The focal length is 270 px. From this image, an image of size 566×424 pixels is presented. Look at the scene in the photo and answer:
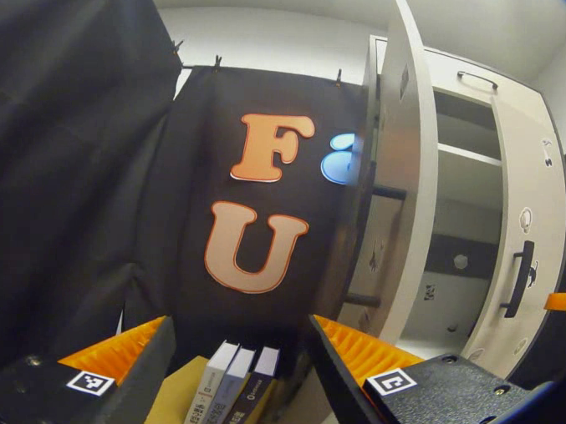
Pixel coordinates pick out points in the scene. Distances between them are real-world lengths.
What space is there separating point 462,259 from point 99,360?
79.5cm

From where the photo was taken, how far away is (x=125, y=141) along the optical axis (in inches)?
23.83

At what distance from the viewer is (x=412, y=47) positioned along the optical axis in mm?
193

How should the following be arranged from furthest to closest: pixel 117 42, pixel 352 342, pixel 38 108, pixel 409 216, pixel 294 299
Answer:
pixel 294 299, pixel 117 42, pixel 38 108, pixel 409 216, pixel 352 342

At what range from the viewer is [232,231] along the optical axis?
2.699 feet

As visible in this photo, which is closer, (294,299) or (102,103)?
(102,103)

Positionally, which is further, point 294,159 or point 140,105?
point 294,159

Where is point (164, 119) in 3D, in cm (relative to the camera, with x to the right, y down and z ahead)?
(-39.9, -35.7, 79.4)

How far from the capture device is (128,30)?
44.3cm

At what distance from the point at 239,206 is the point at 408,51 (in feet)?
2.307

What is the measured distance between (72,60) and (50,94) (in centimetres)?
9.7

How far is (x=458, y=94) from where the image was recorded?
432 mm

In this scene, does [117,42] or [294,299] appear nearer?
[117,42]

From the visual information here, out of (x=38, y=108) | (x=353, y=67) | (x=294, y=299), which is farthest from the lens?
(x=353, y=67)

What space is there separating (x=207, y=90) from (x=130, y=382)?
105.6cm

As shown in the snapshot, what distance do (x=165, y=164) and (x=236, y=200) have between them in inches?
10.37

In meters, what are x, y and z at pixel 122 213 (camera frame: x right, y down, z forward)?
(-0.445, 0.012, 0.650)

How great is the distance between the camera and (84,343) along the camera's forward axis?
49.4cm

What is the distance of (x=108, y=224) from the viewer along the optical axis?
61.1 centimetres

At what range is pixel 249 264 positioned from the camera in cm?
81.4

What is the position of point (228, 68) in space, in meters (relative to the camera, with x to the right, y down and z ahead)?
(-0.203, -0.662, 0.927)

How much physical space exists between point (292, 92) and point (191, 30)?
864mm

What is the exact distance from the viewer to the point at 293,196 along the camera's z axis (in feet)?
2.739
